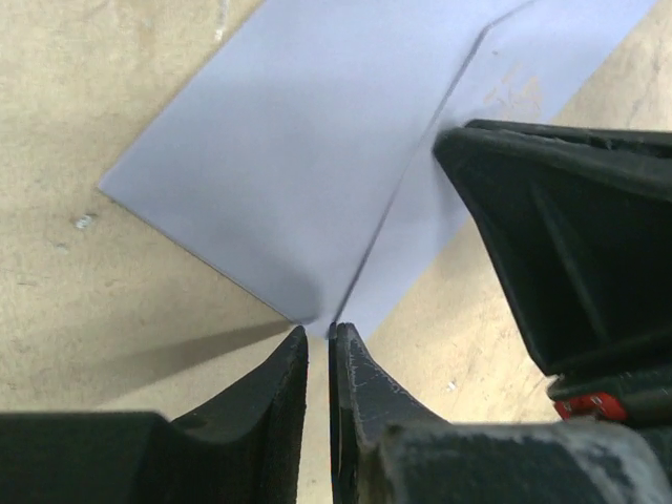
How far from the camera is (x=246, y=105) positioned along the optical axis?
0.380ft

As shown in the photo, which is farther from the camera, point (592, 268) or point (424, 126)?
point (424, 126)

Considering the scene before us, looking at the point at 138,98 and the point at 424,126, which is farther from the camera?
the point at 424,126

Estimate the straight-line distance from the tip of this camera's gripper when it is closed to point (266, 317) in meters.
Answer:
0.020

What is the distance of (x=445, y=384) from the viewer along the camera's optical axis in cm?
22.9

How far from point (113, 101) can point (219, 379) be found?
90 millimetres

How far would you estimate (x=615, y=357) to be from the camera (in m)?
0.106

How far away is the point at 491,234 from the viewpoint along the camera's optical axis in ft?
0.455

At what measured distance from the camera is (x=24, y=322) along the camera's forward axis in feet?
0.361

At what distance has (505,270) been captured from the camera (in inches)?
5.31

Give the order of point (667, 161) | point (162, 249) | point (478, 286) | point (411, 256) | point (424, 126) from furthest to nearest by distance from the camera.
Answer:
point (478, 286), point (411, 256), point (424, 126), point (162, 249), point (667, 161)

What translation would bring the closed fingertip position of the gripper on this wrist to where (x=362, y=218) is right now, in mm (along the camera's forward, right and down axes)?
(3, 13, -37)

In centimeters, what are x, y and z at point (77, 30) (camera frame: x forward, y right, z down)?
(9.2, -5.2, -4.5)

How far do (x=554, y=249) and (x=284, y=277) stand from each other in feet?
0.263

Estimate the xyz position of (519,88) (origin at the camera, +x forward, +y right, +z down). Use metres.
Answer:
(0.165, 0.068, -0.061)

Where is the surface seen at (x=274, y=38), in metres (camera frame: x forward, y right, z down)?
(0.112, -0.015, -0.053)

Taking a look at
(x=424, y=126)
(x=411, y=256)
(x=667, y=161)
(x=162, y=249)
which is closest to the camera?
(x=667, y=161)

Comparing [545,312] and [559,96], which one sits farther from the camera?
[559,96]

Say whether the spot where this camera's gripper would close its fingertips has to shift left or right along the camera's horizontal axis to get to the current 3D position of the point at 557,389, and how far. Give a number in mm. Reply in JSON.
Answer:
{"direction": "right", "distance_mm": 64}

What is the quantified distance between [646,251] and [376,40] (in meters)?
0.089

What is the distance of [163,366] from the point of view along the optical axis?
0.136m

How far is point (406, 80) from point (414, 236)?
56 millimetres

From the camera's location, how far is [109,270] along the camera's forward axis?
11.5 centimetres

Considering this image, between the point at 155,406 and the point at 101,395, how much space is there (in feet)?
0.057

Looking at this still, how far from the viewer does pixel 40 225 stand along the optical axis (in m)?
0.103

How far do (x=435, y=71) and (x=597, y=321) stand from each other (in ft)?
0.288

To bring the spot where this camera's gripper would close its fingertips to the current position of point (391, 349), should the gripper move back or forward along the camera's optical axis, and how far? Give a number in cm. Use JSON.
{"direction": "forward", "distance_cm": 4.3}
